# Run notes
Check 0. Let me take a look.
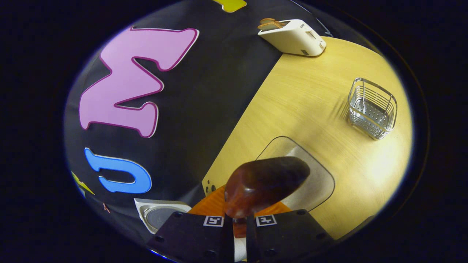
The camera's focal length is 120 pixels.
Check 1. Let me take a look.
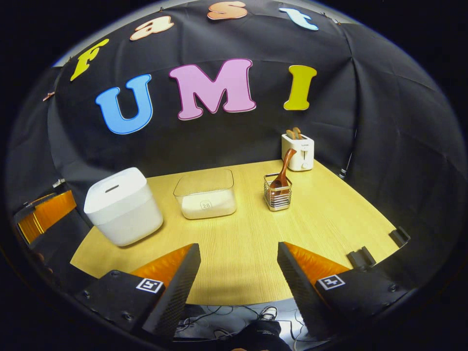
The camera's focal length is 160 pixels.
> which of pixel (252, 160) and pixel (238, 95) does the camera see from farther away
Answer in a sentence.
Out of pixel (252, 160) and pixel (238, 95), the one further from the camera is pixel (252, 160).
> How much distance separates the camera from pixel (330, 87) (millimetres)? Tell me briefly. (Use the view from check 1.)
Measured from the camera, pixel (330, 87) is 604 millimeters away.
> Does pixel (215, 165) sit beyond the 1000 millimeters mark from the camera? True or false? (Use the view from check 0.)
false
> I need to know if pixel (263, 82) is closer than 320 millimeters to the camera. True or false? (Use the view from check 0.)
false
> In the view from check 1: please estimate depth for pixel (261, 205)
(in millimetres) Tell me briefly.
Pixel (261, 205) lies at roughly 534 millimeters from the camera.
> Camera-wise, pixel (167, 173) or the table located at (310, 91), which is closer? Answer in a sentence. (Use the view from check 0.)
In the comparison between pixel (167, 173) and the table located at (310, 91), the closer to the camera is the table located at (310, 91).
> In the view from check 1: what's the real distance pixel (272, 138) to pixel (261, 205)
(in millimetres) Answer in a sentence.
The vector from pixel (272, 138) to pixel (261, 205) has a length of 474 millimeters.
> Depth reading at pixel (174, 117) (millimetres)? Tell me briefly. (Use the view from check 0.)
Pixel (174, 117) has a depth from the camera of 307 millimeters.
